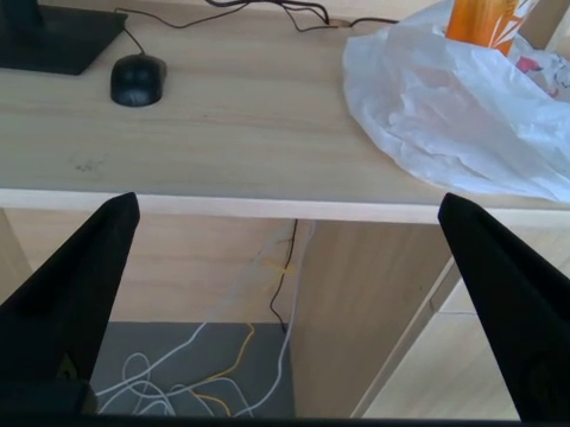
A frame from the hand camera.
<question>Measure how much further back the spot at pixel (553,69) is relative to the spot at pixel (462,81).
A. 4 cm
B. 8 cm
C. 17 cm
D. 37 cm</question>
<answer>C</answer>
<question>The spot at pixel (170,256) is how far from the spot at pixel (385,317)?
A. 64 cm
B. 15 cm
C. 135 cm
D. 31 cm</question>
<answer>A</answer>
<question>So which is further, the spot at pixel (398,139) or the bag located at (489,107)?
A. the spot at pixel (398,139)
B. the bag located at (489,107)</question>
<answer>A</answer>
<question>How far away from the viewer does the spot at pixel (51,178) sit?
A. 18 cm
B. 12 cm
C. 28 cm
D. 7 cm</question>
<answer>C</answer>
<question>Find the real distance, not the image one, between the bag located at (489,107) and the spot at pixel (466,378).
A. 42 cm
B. 22 cm
C. 157 cm
D. 82 cm</question>
<answer>A</answer>
